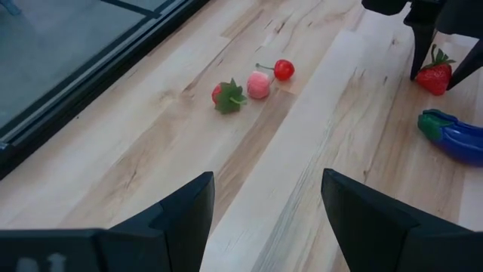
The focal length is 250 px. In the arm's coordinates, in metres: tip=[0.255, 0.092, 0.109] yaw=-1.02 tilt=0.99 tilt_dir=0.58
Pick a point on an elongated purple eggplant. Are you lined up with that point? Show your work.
Elongated purple eggplant: at (453, 135)
Going straight down, the gripper lands at: (262, 245)
Error right in the picture ~ 0.178 m
Error up in the picture ~ 0.085 m
Picture right, in the arm's axes = (cos(yaw), sin(yaw)) = (cos(-1.02), sin(-1.02)) = (0.523, -0.852)
Picture up, in the arm's axes = (-sin(yaw), cos(yaw)) = (0.852, 0.523)
Move = error right * picture right + error up * picture up = 0.178 * (0.523, -0.852) + 0.085 * (0.852, 0.523) = (0.166, -0.107) m
Target = tip + move = (0.255, 0.092) + (0.166, -0.107) = (0.421, -0.015) m
Length of the move = sqrt(0.166**2 + (-0.107)**2) = 0.197 m
Lined up (within 0.02 m)? 0.197 >= 0.02, so no
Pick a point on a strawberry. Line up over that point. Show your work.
Strawberry: at (433, 76)
Going straight down, the gripper lands at: (262, 245)
Error right in the picture ~ 0.196 m
Error up in the picture ~ 0.166 m
Picture right, in the arm's axes = (cos(yaw), sin(yaw)) = (cos(-1.02), sin(-1.02)) = (0.523, -0.852)
Picture up, in the arm's axes = (-sin(yaw), cos(yaw)) = (0.852, 0.523)
Move = error right * picture right + error up * picture up = 0.196 * (0.523, -0.852) + 0.166 * (0.852, 0.523) = (0.244, -0.080) m
Target = tip + move = (0.255, 0.092) + (0.244, -0.080) = (0.499, 0.012) m
Length of the move = sqrt(0.244**2 + (-0.080)**2) = 0.257 m
Already lined up (within 0.02 m)? 0.257 >= 0.02, so no
